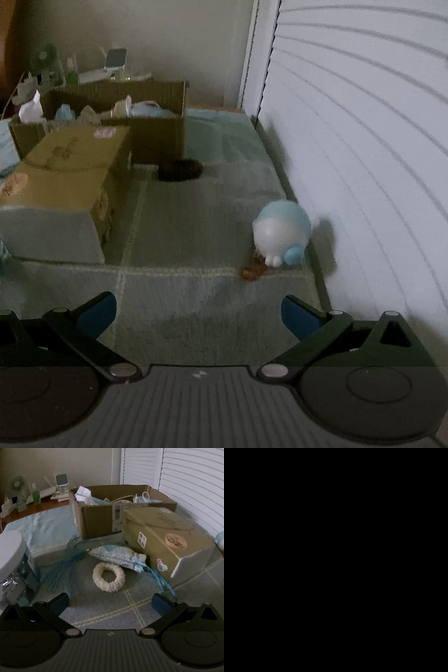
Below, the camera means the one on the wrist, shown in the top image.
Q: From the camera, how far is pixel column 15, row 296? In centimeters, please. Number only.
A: 14.3
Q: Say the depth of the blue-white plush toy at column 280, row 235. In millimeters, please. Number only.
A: 185
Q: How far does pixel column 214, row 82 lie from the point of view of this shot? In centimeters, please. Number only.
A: 88.3
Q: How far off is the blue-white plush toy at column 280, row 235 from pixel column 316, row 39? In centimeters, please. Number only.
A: 23.1
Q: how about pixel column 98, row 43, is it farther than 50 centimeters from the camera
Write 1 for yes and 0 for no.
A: 1
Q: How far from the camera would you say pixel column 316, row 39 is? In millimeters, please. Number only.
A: 223
